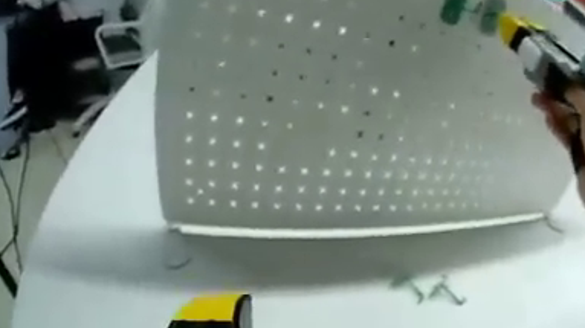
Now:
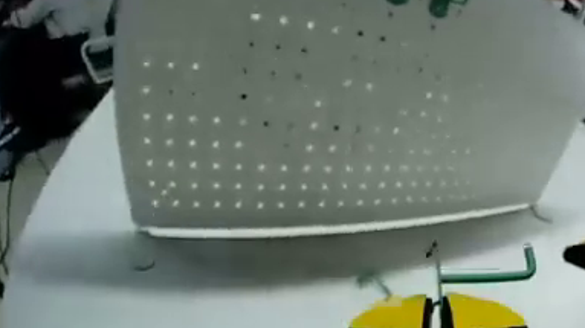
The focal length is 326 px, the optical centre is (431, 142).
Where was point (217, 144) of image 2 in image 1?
[247, 144]
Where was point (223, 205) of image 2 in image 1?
[252, 205]
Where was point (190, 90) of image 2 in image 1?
[225, 89]
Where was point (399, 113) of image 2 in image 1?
[424, 122]
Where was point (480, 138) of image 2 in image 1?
[498, 149]
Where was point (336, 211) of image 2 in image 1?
[357, 215]
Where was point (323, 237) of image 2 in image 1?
[340, 238]
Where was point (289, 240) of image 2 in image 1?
[307, 240]
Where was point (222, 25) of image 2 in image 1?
[258, 26]
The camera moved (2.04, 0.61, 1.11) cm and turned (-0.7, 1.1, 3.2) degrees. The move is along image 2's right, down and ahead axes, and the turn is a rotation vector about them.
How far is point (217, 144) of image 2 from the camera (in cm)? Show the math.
In image 1: (247, 144)
Lens distortion: too large to triangulate
Depth by eye ≈ 27.4 cm
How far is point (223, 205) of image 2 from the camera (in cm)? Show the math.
In image 1: (252, 205)
Lens distortion: too large to triangulate
Depth by eye ≈ 30.6 cm
